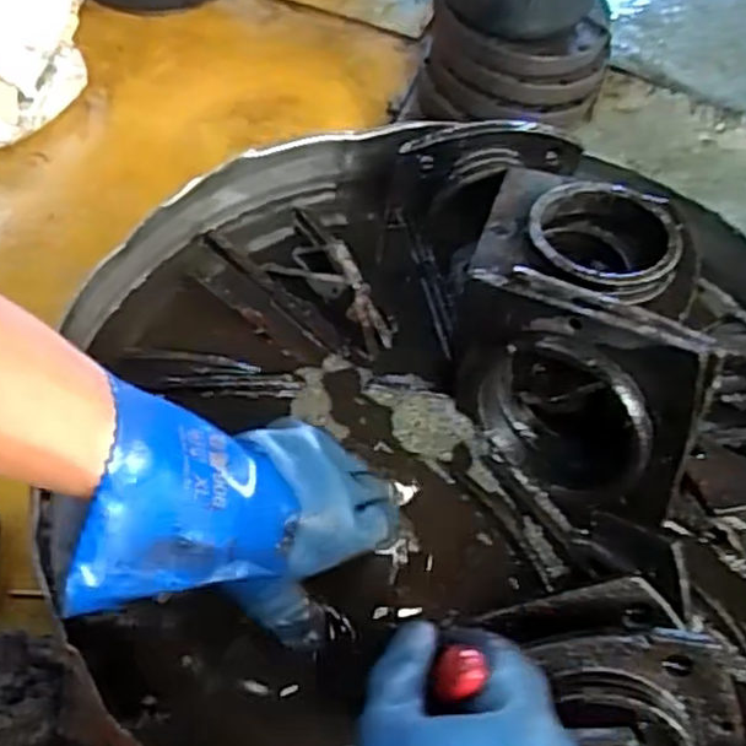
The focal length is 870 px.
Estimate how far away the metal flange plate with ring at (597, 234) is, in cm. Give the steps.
Endpoints: (489, 211), (697, 266)
True size ≈ 15.3 cm
Apparent size = √((697 - 489)² + (266 - 211)²) = 215 px
Depth = focal length · true size / apparent size = 870 · 15.3 / 215 = 61.9 cm
